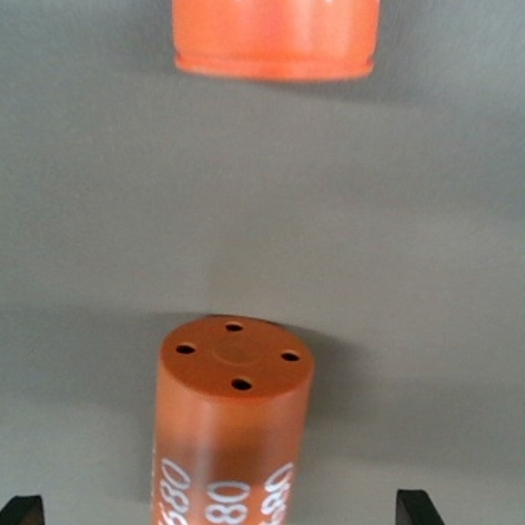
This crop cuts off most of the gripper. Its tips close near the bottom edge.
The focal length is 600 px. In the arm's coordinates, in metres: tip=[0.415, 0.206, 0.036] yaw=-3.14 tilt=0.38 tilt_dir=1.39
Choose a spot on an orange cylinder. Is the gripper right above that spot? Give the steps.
Orange cylinder: at (234, 375)
Spot straight below the gripper: (226, 491)
Offset right in the picture ≈ 0.002 m
Offset up in the picture ≈ 0.032 m
Picture right, in the arm's axes = (cos(yaw), sin(yaw)) = (cos(-3.14), sin(-3.14)) = (-1.000, -0.002)
Picture up, in the arm's axes = (-sin(yaw), cos(yaw)) = (0.002, -1.000)
Move = offset right × picture right + offset up × picture up = 0.002 × (-1.000, -0.002) + 0.032 × (0.002, -1.000) = (-0.002, -0.032) m
New position = tip + move = (0.415, 0.206) + (-0.002, -0.032) = (0.413, 0.174) m
Length of the move = √((-0.002)² + (-0.032)²) = 0.032 m
Lined up (within 0.02 m)? 0.032 ≥ 0.02, so no
